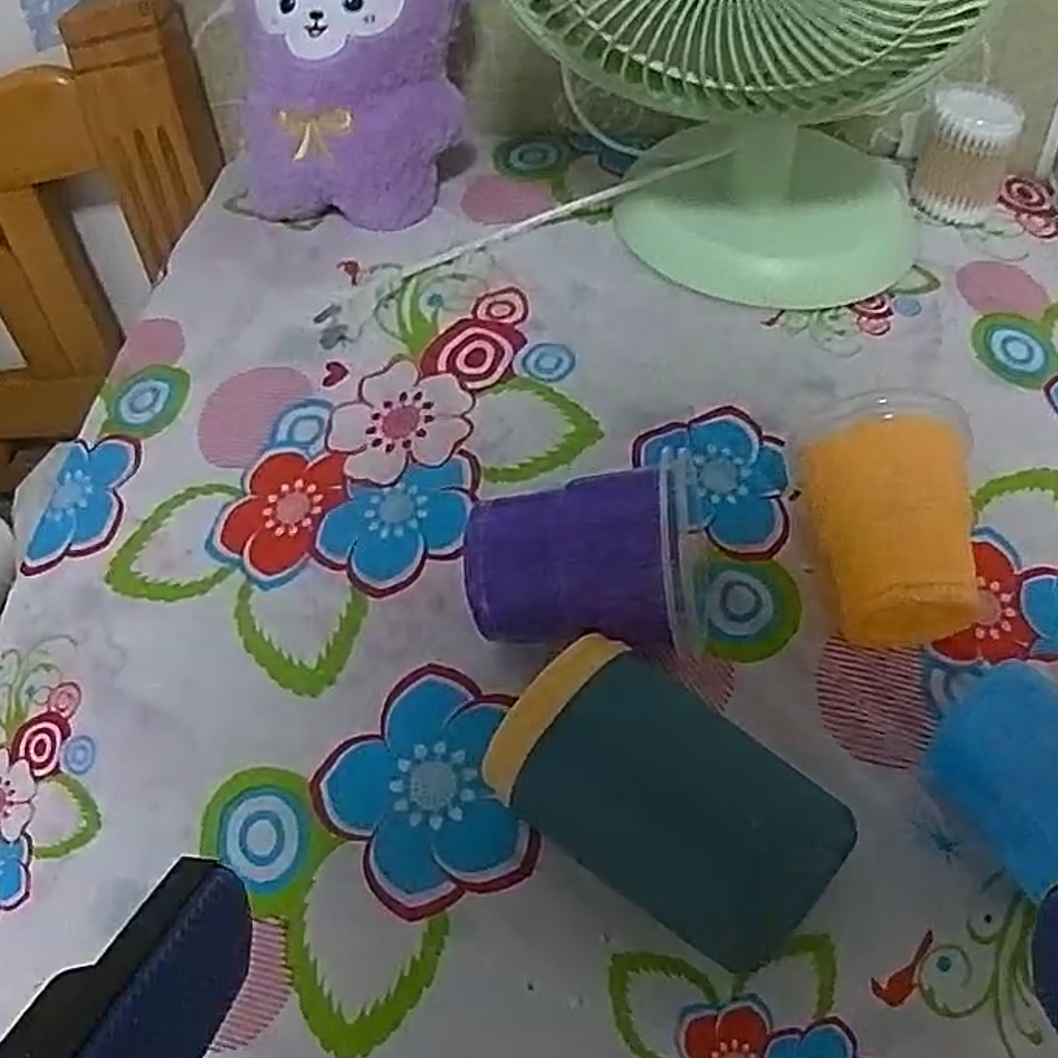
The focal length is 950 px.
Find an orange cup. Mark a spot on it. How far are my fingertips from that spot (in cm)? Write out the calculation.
Where the fingertips would meet: at (632, 839), depth ≈ 13.1 cm
Orange cup: at (879, 460), depth ≈ 34.1 cm
Ahead = object depth − fingertip depth = 34.1 − 13.1 = 21.0 cm
Right of the fingertips ≈ 9.0 cm
Down from the fingertips ≈ -8.3 cm
Distance = √(ahead² + right² + down²) = √(21.0² + 9.0² + (-8.3)²) = 24.3 cm
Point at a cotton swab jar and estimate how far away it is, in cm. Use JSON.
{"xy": [975, 124], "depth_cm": 47.8}
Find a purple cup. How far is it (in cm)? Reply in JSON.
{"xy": [578, 558], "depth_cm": 32.1}
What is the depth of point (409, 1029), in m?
0.287
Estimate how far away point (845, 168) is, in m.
0.522
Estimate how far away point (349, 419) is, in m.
0.434
